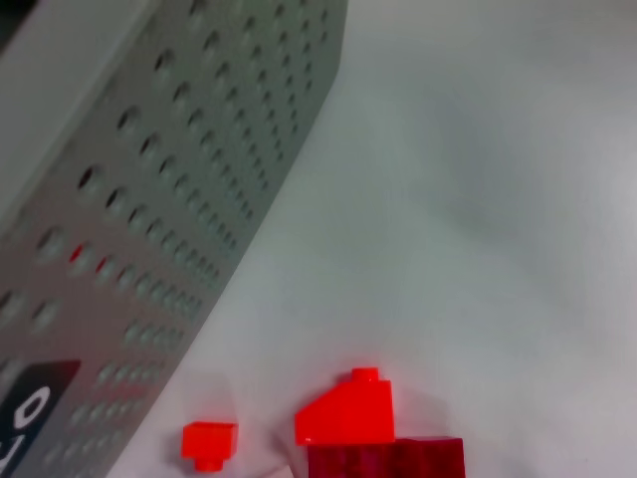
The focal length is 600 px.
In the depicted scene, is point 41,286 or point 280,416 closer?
point 41,286

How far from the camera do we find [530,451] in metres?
0.200

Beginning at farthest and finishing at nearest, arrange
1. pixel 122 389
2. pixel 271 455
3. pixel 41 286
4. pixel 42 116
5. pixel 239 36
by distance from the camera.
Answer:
pixel 271 455 > pixel 122 389 > pixel 239 36 > pixel 41 286 > pixel 42 116

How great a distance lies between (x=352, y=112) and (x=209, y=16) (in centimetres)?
13.2

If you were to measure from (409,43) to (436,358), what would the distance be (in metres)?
0.117

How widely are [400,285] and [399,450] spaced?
54 millimetres

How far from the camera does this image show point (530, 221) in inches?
8.48

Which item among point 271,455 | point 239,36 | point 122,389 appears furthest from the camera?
point 271,455

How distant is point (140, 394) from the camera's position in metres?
0.173

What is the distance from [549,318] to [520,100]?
0.262 feet

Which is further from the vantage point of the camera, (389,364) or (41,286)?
(389,364)

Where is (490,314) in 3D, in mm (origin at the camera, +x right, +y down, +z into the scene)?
(61, 24, 209)

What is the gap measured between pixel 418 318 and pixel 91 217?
14.0cm

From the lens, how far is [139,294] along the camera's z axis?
0.129 metres

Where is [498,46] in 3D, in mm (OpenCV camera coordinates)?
(70, -74, 229)

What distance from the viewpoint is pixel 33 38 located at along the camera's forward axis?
0.062m

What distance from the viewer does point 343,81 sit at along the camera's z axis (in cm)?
22.7

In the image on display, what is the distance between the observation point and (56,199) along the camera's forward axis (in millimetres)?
81

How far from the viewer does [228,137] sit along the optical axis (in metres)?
0.133

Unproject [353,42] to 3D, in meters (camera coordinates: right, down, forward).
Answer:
(0.016, -0.076, 0.230)

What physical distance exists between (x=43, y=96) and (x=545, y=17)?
0.217 m

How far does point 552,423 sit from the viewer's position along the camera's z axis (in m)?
0.202

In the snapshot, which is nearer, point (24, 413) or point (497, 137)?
point (24, 413)
